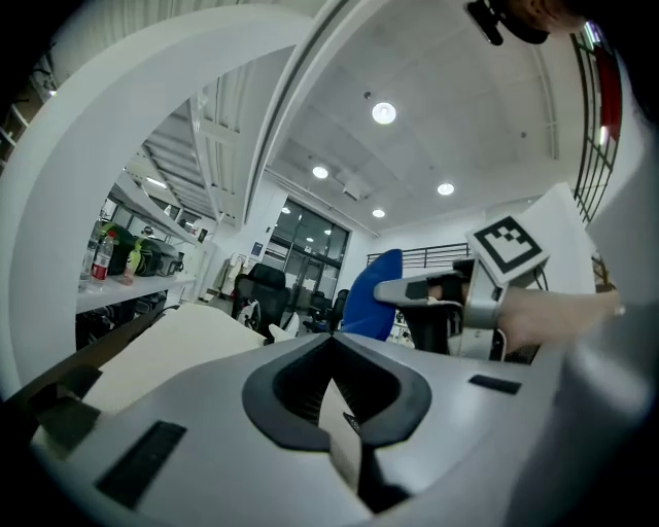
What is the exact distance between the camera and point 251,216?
506.3 centimetres

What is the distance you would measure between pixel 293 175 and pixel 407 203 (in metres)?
4.788

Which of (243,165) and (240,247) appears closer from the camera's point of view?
(243,165)

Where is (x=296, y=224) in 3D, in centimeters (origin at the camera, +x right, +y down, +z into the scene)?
(-135.9, -141.6, 626.0)

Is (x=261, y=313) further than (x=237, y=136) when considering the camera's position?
No

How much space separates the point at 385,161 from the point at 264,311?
5.672 metres

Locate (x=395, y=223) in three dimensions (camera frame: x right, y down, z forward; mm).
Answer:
(3346, -1768, 7334)

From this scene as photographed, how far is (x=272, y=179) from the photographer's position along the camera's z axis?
5.481 meters

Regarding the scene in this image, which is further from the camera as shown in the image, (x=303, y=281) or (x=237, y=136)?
(x=303, y=281)

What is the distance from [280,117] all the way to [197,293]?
504.2cm

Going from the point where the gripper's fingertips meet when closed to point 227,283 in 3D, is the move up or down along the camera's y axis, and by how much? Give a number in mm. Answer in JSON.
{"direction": "down", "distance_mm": 748}

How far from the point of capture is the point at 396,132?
360.0 cm

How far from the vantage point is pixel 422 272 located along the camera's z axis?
16.834ft

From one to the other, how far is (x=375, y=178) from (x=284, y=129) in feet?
11.863

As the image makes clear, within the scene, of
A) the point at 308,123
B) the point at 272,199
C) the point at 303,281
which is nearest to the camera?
the point at 308,123

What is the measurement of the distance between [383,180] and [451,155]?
2536 millimetres

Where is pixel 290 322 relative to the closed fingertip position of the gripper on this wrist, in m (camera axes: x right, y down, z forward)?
(-0.262, 0.372, 0.870)

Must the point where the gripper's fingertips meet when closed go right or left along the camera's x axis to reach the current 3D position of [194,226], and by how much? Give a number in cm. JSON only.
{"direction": "left", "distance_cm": 136.1}

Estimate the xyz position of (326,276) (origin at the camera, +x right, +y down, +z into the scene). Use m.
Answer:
(-0.091, 0.759, 6.775)

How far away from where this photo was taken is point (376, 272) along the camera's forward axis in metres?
0.214

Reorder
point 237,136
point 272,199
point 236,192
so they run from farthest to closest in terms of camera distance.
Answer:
point 272,199 > point 236,192 > point 237,136

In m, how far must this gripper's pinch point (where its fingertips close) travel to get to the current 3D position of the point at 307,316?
6.053

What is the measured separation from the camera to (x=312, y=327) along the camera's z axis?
2.305 m

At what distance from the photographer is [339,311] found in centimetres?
231.3

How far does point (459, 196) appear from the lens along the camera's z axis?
180.35 inches

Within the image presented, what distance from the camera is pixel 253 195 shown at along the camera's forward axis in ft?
10.043

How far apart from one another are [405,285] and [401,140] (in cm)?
554.1
